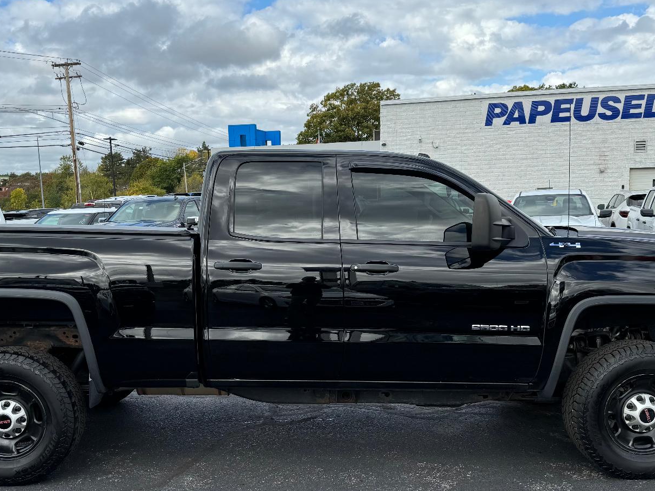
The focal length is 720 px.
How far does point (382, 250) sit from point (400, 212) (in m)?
0.29

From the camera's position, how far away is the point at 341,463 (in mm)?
4580

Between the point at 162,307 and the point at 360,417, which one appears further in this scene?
the point at 360,417

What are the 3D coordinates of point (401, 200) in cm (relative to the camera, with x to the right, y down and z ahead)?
(44, -27, 440)

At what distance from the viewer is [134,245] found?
420 cm

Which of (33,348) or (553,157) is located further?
(553,157)

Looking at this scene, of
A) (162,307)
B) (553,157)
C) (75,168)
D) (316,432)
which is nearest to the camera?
(162,307)

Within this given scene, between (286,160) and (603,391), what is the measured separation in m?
2.31

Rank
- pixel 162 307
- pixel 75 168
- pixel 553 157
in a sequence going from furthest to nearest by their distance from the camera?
pixel 75 168 → pixel 553 157 → pixel 162 307

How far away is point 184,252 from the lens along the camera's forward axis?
4200 millimetres

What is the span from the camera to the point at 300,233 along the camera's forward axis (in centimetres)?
432

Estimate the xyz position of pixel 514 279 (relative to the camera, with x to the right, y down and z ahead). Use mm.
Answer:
(1071, 198, 4206)

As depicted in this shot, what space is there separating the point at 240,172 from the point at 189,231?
48cm

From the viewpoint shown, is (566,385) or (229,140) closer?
(566,385)

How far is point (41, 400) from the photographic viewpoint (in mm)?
4139

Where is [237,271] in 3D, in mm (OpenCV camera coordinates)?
(-528, 151, 4191)

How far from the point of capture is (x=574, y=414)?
13.9 ft

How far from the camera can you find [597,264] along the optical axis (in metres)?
4.25

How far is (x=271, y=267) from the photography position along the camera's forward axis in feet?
13.8

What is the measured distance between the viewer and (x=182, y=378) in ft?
14.1

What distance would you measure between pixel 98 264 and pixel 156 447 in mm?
1491

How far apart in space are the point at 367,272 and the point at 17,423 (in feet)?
7.43

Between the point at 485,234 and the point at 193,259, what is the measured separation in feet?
5.47
